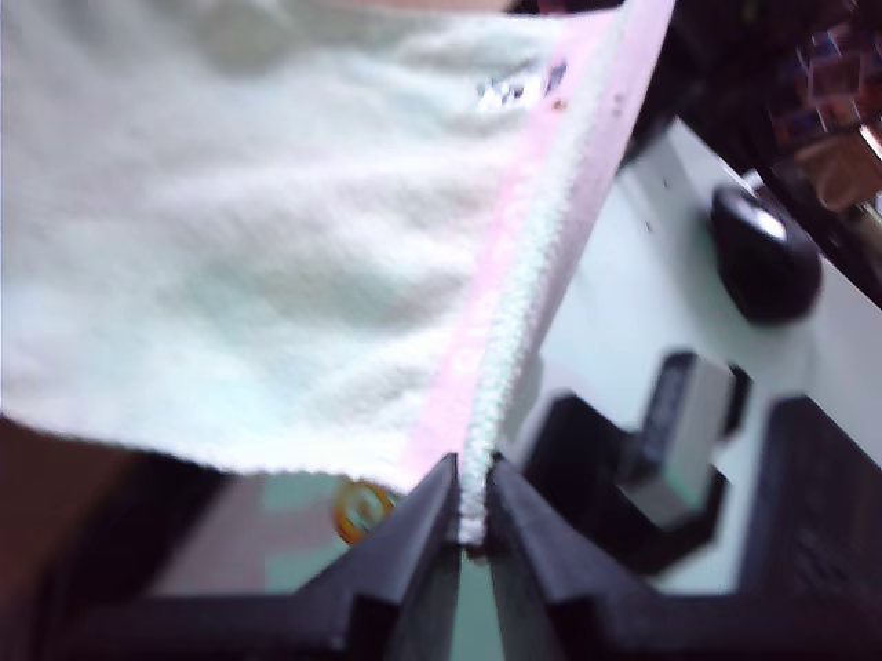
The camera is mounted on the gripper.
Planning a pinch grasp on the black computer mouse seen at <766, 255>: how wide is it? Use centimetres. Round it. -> about 7 cm
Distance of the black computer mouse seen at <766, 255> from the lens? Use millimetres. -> about 470 mm
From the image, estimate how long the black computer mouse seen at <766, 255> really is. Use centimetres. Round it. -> about 10 cm
